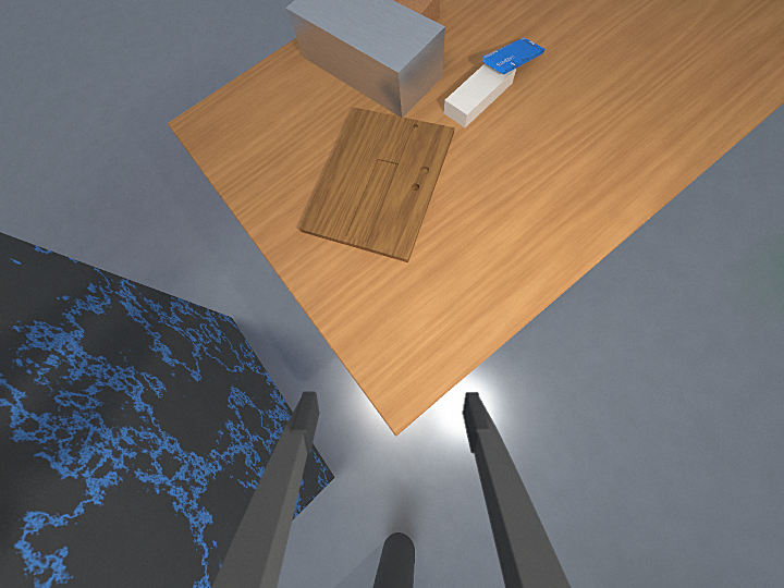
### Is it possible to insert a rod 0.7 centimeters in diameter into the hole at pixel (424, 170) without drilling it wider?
yes

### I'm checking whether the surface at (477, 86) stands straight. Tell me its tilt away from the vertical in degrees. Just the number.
90

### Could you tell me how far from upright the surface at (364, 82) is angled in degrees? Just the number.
0

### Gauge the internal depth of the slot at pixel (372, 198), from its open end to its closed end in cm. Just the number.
0.3

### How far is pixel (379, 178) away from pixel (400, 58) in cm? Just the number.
15.5

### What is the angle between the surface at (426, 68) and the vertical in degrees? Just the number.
0

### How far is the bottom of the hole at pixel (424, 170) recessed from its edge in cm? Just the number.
0.5

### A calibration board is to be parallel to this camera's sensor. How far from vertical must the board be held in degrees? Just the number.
73

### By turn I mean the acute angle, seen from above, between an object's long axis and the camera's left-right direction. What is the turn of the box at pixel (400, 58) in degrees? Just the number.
41

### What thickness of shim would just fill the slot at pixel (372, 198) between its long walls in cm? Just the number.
3.2

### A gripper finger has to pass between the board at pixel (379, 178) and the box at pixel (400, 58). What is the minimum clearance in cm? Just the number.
0.6

